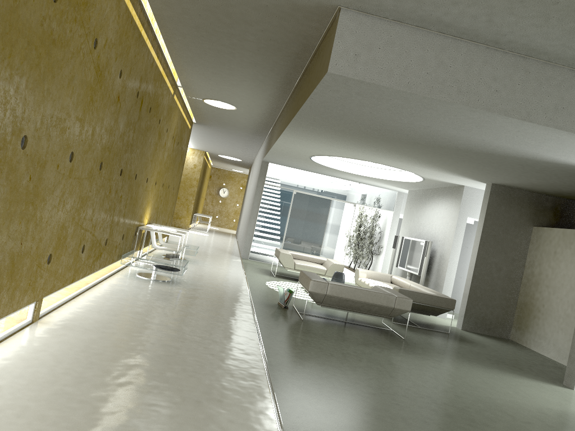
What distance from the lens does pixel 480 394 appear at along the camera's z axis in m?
4.97

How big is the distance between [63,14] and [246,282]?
6373 mm

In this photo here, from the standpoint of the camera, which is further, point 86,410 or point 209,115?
point 209,115

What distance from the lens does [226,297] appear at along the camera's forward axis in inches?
288

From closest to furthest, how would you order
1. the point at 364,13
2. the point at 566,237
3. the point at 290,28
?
the point at 364,13 → the point at 290,28 → the point at 566,237

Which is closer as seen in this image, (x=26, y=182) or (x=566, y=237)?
(x=26, y=182)

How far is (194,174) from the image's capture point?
2033 centimetres

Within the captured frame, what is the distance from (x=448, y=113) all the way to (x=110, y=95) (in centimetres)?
345

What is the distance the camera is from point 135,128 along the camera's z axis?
656 cm

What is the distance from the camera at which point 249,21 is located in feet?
17.5

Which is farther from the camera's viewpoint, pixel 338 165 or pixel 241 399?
pixel 338 165

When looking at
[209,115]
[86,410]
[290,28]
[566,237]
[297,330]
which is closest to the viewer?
[86,410]

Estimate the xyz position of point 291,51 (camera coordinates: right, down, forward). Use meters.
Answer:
(0.04, -1.98, 6.01)

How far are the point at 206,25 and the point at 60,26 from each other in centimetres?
249

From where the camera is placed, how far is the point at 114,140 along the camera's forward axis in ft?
18.5

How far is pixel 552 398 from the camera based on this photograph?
5425 mm

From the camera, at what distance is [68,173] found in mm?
4315

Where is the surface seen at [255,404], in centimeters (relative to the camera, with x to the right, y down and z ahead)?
(-22, 132, 347)

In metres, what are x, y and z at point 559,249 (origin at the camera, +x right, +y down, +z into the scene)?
(4.51, 0.56, 8.25)

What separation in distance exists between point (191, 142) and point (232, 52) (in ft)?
39.1

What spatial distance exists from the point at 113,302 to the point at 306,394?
2700 millimetres

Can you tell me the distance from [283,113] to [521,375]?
560 cm

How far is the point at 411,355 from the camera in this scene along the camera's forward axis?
19.8ft
